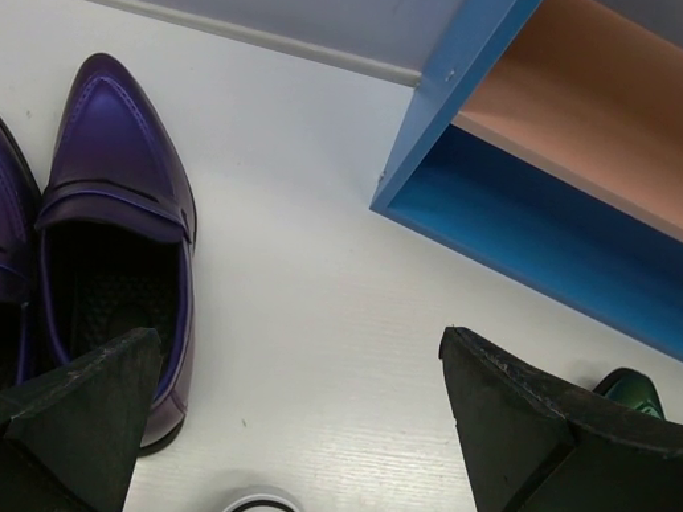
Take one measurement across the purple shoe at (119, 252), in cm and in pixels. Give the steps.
Physical size ≈ 8.6 cm
Edge pixels: (42, 251), (191, 254)
Apparent size = sqrt((191 - 42)^2 + (254 - 251)^2) = 149 px
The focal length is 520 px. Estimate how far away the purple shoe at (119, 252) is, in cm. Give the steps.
Distance from the camera = focal length * physical size / apparent size = 520 * 8.6 / 149 = 30.0 cm
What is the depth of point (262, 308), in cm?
40.4
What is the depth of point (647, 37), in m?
0.434
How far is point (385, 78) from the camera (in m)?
0.536
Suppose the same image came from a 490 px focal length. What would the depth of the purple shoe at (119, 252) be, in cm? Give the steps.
Distance from the camera = focal length * physical size / apparent size = 490 * 8.6 / 149 = 28.3 cm
